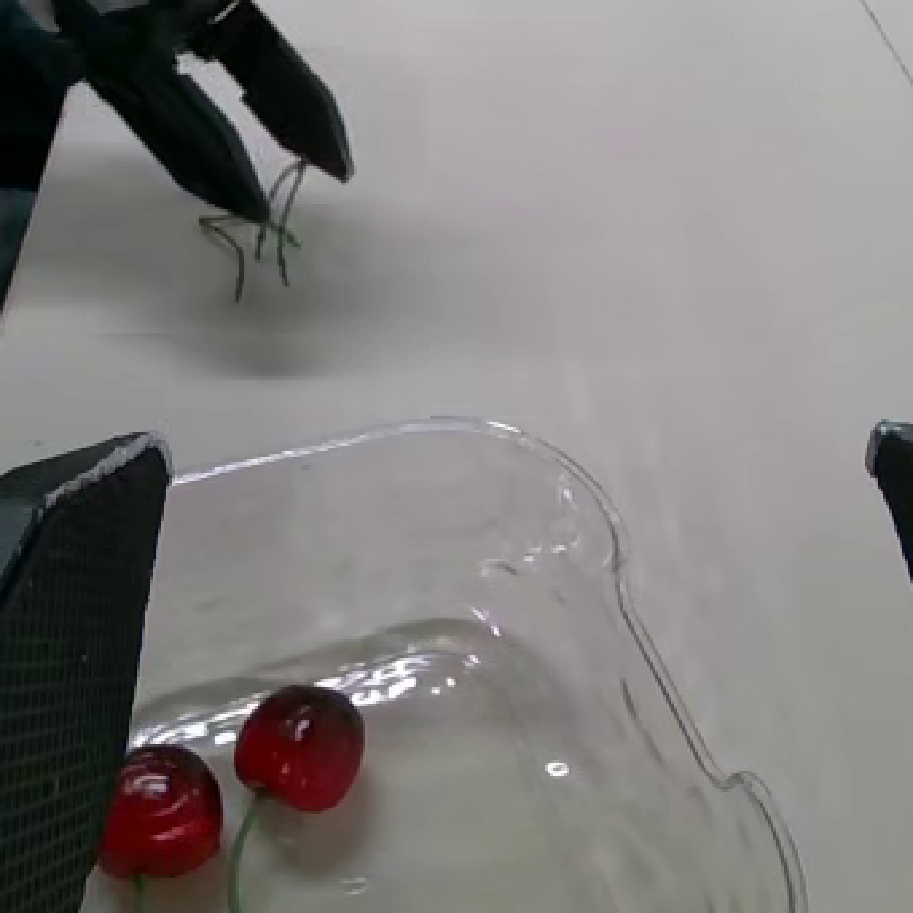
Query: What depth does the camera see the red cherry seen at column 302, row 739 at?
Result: roughly 252mm
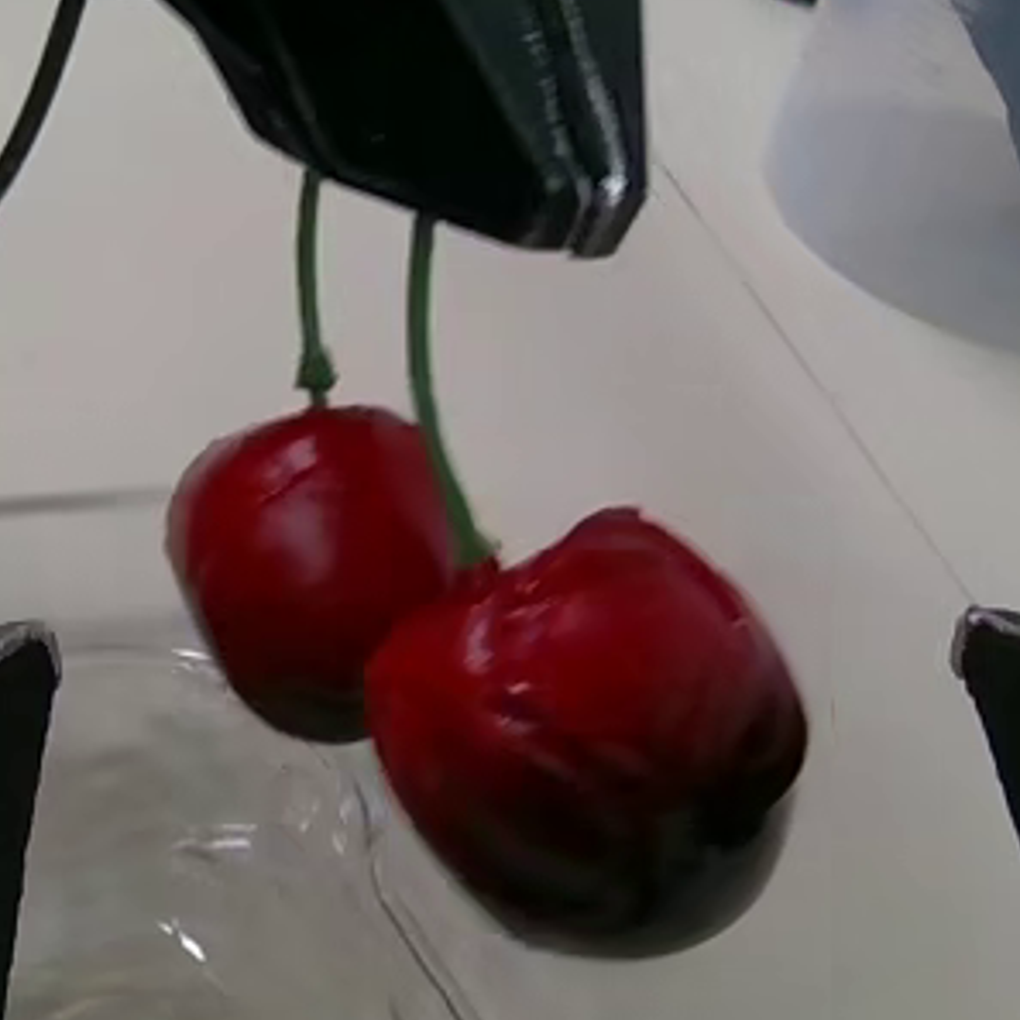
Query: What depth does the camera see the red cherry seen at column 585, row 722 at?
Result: roughly 79mm
